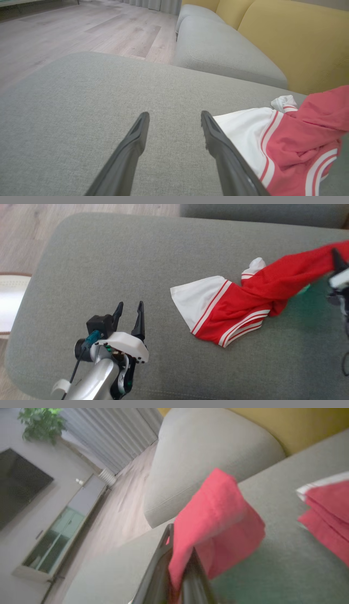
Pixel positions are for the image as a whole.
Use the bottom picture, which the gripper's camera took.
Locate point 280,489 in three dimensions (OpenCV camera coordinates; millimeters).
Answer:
(178, -46, 220)

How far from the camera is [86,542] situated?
77.30 inches

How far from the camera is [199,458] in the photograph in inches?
19.46

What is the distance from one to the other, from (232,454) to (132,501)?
152.0cm

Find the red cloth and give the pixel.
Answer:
(215, 522)

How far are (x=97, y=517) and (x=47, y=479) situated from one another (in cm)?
101.4

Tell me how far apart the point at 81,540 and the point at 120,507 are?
3.131ft

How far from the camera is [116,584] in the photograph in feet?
1.091

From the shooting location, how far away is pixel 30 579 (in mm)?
1572

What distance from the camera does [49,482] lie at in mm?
2192

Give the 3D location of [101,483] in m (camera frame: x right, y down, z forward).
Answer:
(-1.547, -0.714, 2.813)

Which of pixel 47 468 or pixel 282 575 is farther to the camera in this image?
pixel 47 468

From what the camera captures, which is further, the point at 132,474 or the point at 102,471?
the point at 102,471

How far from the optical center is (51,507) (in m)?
2.141

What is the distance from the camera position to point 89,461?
294.8 centimetres

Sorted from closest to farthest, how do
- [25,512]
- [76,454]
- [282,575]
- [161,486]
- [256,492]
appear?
[282,575]
[256,492]
[161,486]
[25,512]
[76,454]

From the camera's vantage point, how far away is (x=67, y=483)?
2.531 metres

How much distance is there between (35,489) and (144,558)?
106.32 inches
